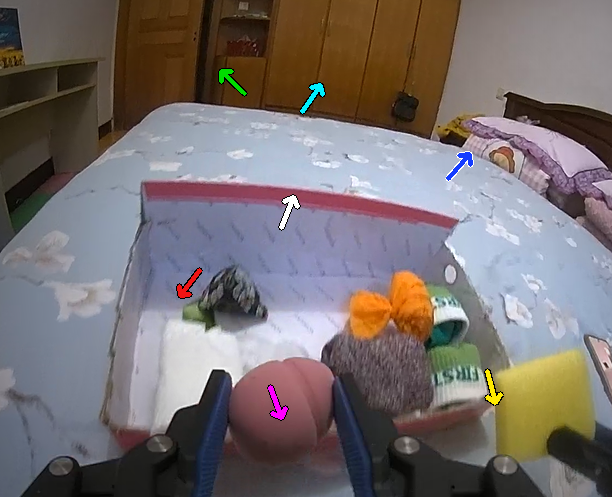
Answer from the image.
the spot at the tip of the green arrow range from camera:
261.8 centimetres
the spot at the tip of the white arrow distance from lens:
25.9 centimetres
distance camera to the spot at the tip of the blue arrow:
137.2 centimetres
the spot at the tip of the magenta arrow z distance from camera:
9.8 centimetres
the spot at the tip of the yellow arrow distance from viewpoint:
15.4 centimetres
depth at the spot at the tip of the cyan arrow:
263.0 centimetres
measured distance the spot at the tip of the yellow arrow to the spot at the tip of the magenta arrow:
13.3 centimetres
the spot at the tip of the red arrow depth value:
26.1 centimetres
